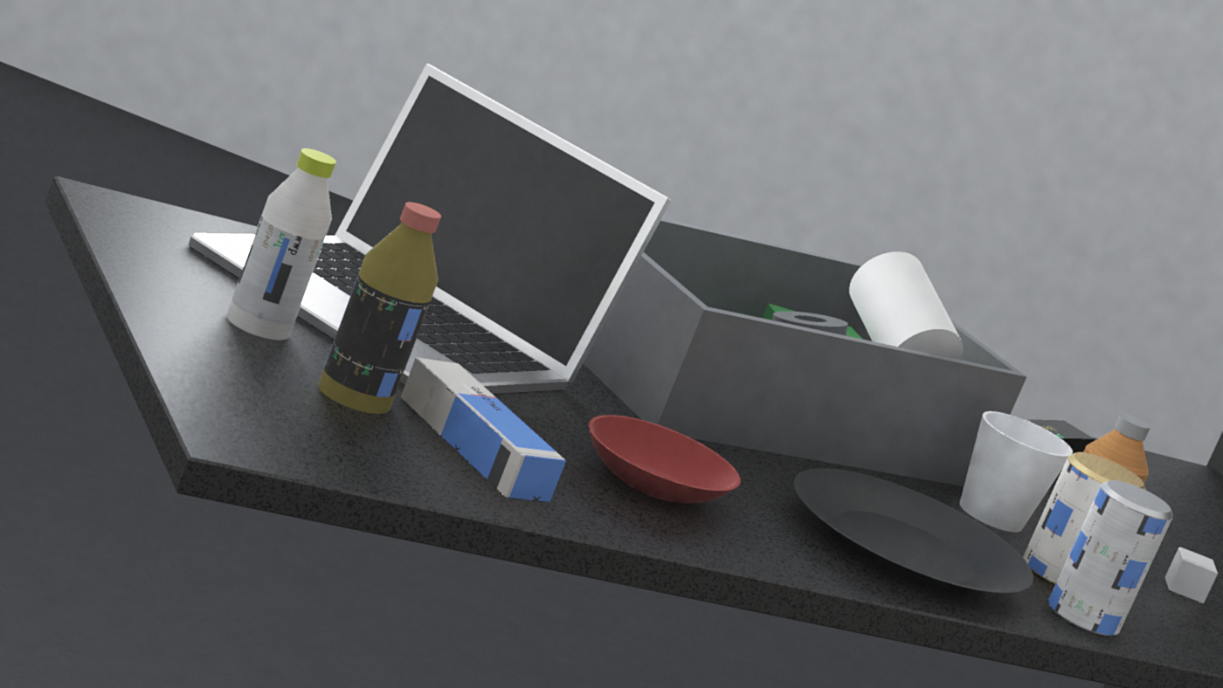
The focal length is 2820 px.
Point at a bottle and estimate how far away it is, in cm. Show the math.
Position in the image: (285, 251)
Opposite edges: (254, 334), (320, 152)
Apparent size = √((320 - 254)² + (334 - 152)²) = 194 px
Actual size ≈ 16.1 cm
Depth = focal length · actual size / apparent size = 2820 · 16.1 / 194 = 234.0 cm
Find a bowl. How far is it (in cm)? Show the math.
Position in the image: (661, 460)
Opposite edges: (590, 432), (729, 492)
Apparent size = √((729 - 590)² + (492 - 432)²) = 151 px
Actual size ≈ 13.2 cm
Depth = focal length · actual size / apparent size = 2820 · 13.2 / 151 = 246.5 cm
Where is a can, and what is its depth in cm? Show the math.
Position in the image: (1110, 559)
Opposite edges: (1077, 629), (1142, 489)
Apparent size = √((1142 - 1077)² + (629 - 489)²) = 154 px
Actual size ≈ 13.2 cm
Depth = focal length · actual size / apparent size = 2820 · 13.2 / 154 = 241.7 cm
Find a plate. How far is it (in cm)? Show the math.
Position in the image: (912, 532)
Opposite edges: (795, 479), (1027, 588)
Apparent size = √((1027 - 795)² + (588 - 479)²) = 256 px
Actual size ≈ 21.9 cm
Depth = focal length · actual size / apparent size = 2820 · 21.9 / 256 = 241.2 cm
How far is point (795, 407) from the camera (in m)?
2.552
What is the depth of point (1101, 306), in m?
5.492
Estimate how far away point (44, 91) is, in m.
5.486
